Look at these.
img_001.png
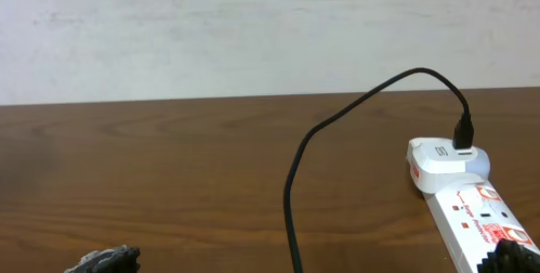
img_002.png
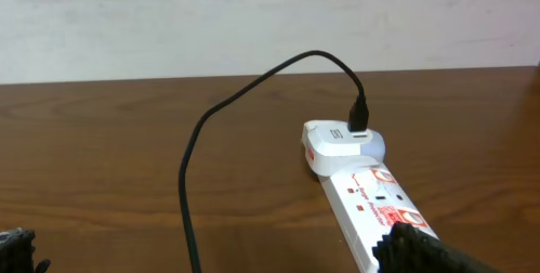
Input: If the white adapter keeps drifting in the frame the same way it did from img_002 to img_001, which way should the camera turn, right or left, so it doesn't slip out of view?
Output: right
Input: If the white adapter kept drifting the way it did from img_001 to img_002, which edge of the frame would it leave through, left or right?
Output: left
